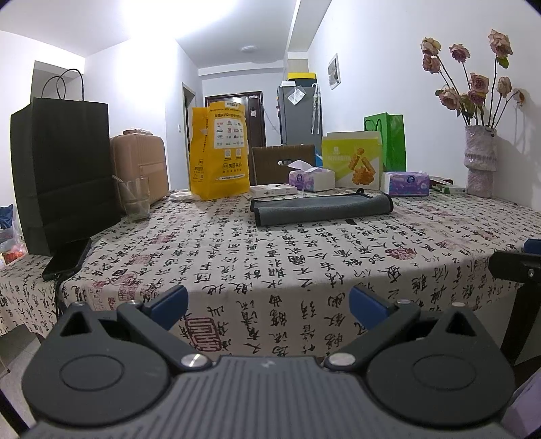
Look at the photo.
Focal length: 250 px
The range from the camera to the black paper bag located at (x=64, y=182) is 40 cm.
The range from the camera to the green bag located at (x=388, y=142) is 79 cm.
The range from the camera to the point at (x=430, y=136) is 104 cm.
The range from the camera to the grey towel located at (x=321, y=208) is 49 cm.
The range from the camera to the phone located at (x=68, y=258) is 34 cm.
The range from the camera to the calligraphy-print tablecloth located at (x=270, y=256) is 34 cm.
The snack box located at (x=353, y=164) is at a depth of 81 cm.
In this image, the depth of the yellow bag located at (x=218, y=155) is roughly 75 cm.
